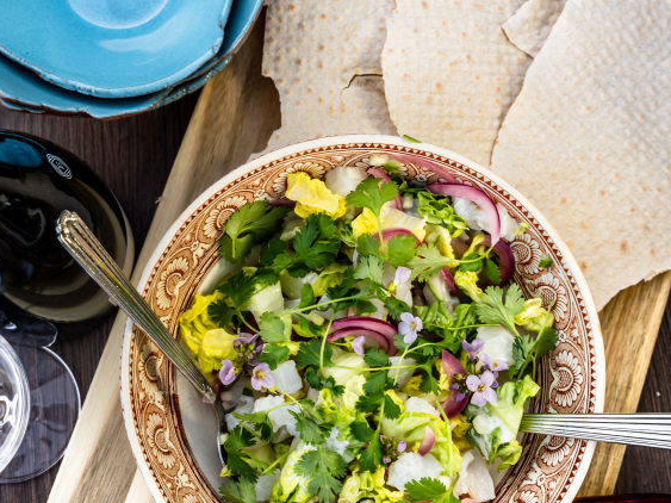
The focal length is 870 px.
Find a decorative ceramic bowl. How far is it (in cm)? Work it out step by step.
Position in the image: (196, 429)
Edge pixels: (120, 372), (596, 411)
Apparent size = √((596 - 120)² + (411 - 372)²) = 478 px
Physical size ≈ 24.4 cm
Distance = focal length × physical size / apparent size = 870 × 24.4 / 478 = 44.4 cm
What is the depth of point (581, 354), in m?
0.440
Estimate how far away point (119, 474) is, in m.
0.524
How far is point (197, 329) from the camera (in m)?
0.465
